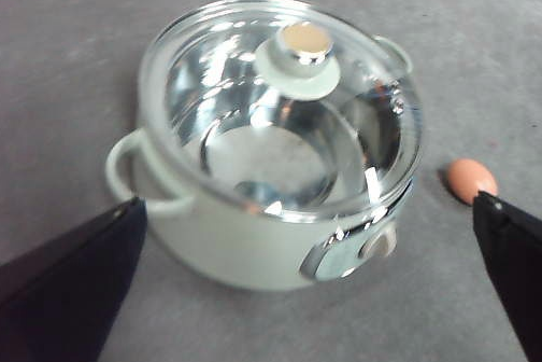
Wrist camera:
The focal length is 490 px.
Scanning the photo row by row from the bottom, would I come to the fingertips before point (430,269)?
Nope
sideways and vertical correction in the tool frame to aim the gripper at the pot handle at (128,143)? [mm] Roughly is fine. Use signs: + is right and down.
-132, 75
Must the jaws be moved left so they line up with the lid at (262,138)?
Yep
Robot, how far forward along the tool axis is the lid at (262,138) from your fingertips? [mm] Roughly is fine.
354
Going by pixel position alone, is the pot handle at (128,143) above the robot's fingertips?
Yep
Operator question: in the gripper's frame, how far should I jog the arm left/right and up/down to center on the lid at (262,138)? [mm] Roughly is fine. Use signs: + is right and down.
-49, 133
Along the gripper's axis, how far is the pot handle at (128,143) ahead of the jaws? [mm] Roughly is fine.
210
